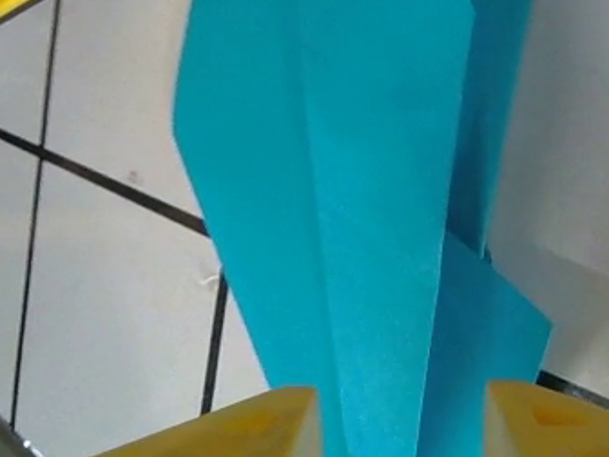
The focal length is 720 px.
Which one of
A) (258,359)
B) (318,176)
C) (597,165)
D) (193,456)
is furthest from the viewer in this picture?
(258,359)

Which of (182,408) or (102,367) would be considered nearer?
(182,408)

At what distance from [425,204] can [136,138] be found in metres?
0.111

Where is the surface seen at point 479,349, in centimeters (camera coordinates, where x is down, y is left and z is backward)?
(2.1, -3.1, -12.6)

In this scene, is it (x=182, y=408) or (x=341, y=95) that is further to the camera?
(x=182, y=408)

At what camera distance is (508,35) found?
120mm

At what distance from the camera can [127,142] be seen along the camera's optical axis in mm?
209

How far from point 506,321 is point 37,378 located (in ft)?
0.600

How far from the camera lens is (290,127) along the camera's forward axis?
0.523 ft

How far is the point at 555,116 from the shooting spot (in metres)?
0.116

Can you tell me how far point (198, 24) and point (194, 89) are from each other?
0.054 feet

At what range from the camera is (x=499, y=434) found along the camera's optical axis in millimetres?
80

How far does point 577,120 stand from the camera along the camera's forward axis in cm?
11.4

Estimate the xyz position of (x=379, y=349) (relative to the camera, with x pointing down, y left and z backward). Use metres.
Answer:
(0.021, -0.014, -0.130)

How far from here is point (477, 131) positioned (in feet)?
0.410

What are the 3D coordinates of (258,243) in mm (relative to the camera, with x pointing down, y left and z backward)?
(3, 10, -169)

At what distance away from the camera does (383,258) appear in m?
0.127

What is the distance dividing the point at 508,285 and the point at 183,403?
10.5 centimetres

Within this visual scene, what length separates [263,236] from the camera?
168 mm

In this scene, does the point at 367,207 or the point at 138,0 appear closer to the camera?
the point at 367,207

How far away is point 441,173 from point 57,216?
0.523 ft

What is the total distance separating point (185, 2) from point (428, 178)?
0.324 ft

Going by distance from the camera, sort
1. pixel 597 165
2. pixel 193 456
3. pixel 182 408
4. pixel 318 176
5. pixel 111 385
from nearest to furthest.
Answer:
pixel 193 456, pixel 597 165, pixel 318 176, pixel 182 408, pixel 111 385
